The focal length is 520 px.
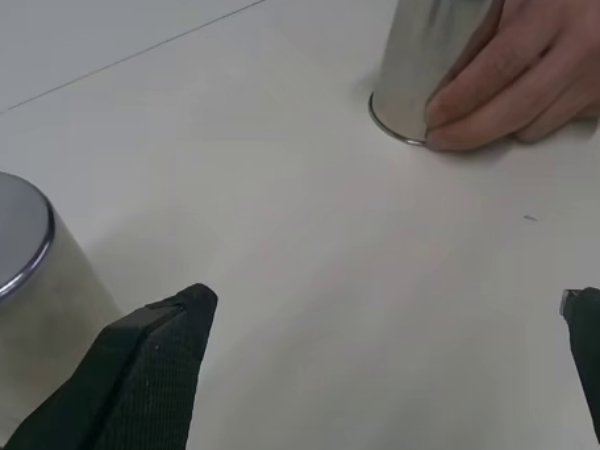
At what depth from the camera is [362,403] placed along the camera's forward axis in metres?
0.17

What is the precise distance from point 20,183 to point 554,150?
251 mm

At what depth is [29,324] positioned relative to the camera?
134mm

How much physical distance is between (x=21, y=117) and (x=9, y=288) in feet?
0.58

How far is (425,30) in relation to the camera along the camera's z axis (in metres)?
0.23

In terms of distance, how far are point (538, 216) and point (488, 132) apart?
0.05 meters

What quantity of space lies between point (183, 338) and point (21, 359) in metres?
0.07

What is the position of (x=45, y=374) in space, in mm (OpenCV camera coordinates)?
(-70, 42, 147)

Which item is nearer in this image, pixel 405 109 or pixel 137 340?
pixel 137 340

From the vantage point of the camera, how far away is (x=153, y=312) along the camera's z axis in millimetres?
85

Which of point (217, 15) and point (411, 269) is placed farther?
point (217, 15)

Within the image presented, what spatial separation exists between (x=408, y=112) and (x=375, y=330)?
0.392 feet

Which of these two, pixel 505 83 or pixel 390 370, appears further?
pixel 505 83

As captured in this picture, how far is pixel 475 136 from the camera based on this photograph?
252mm

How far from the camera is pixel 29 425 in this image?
62 millimetres

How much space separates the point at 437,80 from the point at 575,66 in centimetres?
6.5

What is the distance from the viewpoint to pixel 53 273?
0.14 meters

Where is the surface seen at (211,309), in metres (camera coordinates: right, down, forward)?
(-0.018, 0.017, 0.105)

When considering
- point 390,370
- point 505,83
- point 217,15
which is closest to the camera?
point 390,370

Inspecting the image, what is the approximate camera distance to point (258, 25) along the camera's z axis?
0.33 metres

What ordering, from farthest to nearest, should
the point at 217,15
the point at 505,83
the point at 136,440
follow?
the point at 217,15 → the point at 505,83 → the point at 136,440

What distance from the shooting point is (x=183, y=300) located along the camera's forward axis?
3.66 inches

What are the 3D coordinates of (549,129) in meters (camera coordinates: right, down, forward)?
(0.130, -0.050, 0.264)
